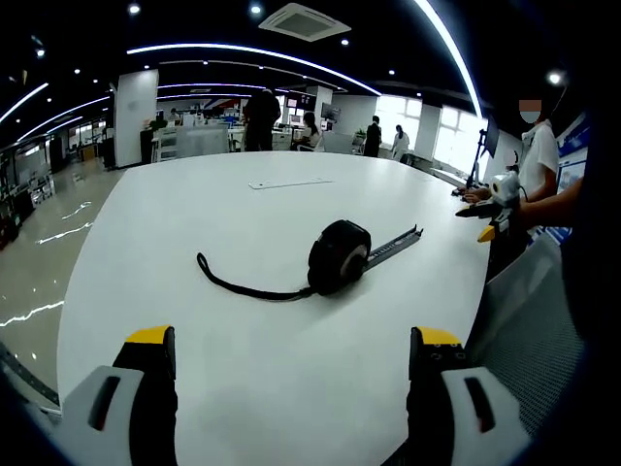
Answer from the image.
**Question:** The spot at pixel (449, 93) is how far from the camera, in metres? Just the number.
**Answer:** 3.16

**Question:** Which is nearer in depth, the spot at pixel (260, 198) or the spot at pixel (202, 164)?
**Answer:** spot at pixel (260, 198)

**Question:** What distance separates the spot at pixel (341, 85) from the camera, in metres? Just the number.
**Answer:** 5.36

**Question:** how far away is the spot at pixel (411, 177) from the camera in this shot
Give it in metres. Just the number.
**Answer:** 1.20

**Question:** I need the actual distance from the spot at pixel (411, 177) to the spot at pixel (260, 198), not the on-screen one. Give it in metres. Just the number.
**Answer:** 1.15

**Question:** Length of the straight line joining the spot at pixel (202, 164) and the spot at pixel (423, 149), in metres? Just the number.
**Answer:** 6.19

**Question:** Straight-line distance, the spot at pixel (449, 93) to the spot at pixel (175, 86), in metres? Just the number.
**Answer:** 7.68

